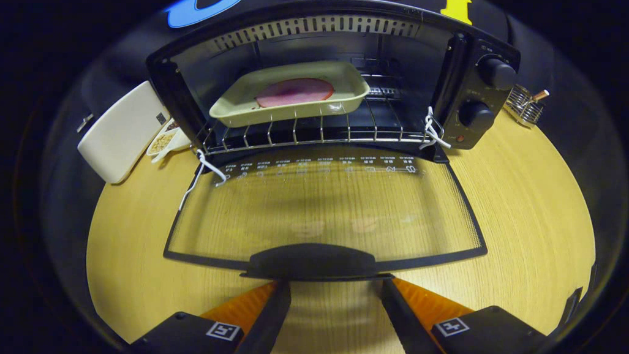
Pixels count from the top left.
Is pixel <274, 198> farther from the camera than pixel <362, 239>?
Yes
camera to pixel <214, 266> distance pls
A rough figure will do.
7 inches
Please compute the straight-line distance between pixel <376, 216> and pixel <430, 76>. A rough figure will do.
7 inches
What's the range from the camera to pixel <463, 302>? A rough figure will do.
4 inches
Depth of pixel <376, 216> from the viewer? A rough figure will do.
7 inches
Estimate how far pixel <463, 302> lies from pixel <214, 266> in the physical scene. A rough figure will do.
10 inches
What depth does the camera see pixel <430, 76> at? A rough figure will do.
6 inches
